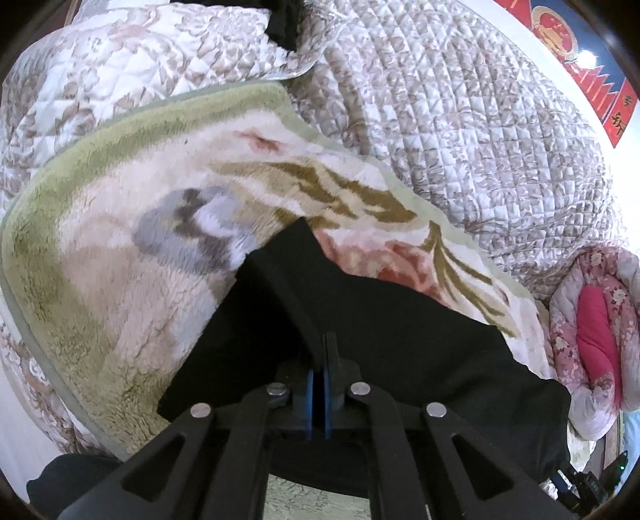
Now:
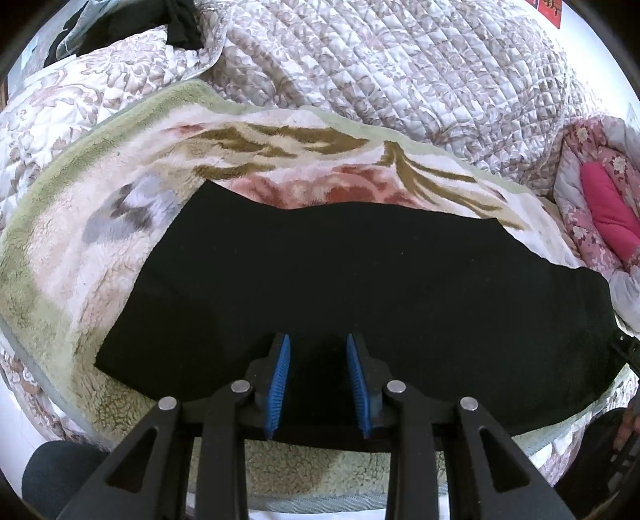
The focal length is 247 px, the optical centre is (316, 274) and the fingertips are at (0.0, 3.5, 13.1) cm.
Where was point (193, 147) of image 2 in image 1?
[275, 180]
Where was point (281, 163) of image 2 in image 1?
[344, 223]
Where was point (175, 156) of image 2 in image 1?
[254, 182]
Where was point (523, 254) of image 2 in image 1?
[508, 359]
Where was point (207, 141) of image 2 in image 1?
[289, 178]
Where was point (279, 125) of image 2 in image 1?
[351, 178]
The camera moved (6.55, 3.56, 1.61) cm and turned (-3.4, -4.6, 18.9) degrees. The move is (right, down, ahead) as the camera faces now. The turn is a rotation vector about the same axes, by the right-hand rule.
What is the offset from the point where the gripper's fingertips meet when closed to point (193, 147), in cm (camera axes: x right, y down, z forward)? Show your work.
Same point in image 1: (275, 180)
Lens distortion: too large to triangulate
Estimated depth ~ 18.3 cm
Right of the camera ~ -11.2 cm
Down from the camera ~ -11.5 cm
From the fingertips = (right, down, depth) - fingertips = (-11.2, -11.5, 18.3) - (0.0, 3.5, 13.1) = (-11.2, -15.0, 5.2) cm
Between the fingers? no
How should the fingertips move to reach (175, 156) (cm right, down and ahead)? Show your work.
Same point in image 1: (254, 182)
Lens distortion: too large to triangulate
Estimated depth ~ 17.5 cm
Right of the camera ~ -12.6 cm
Down from the camera ~ -10.5 cm
From the fingertips = (right, down, depth) - fingertips = (-12.6, -10.5, 17.5) - (0.0, 3.5, 13.1) = (-12.6, -14.0, 4.4) cm
Between the fingers? no
